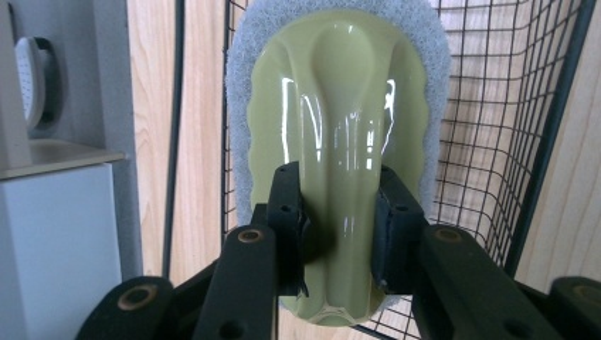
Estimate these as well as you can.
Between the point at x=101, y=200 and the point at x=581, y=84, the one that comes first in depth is the point at x=581, y=84.
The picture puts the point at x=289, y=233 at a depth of 7.6 cm.
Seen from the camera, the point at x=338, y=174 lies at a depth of 8.3 cm.
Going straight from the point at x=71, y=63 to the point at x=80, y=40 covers 12.5 cm.
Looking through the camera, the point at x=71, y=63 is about 136.5 cm away.
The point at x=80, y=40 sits 130.8 cm from the camera.
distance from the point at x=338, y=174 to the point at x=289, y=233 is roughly 2.0 cm
